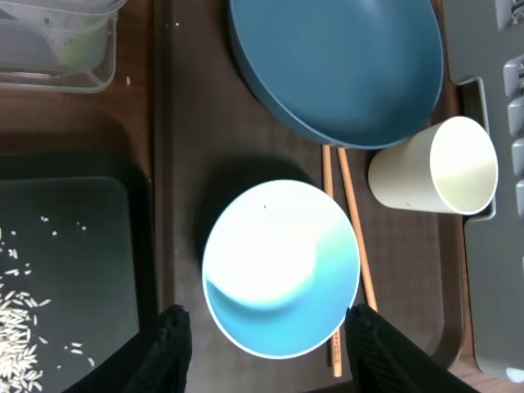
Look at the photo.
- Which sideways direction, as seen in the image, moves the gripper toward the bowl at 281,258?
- right
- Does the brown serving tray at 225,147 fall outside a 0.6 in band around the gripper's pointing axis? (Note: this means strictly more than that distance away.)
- yes
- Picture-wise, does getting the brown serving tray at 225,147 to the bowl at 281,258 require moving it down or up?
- down
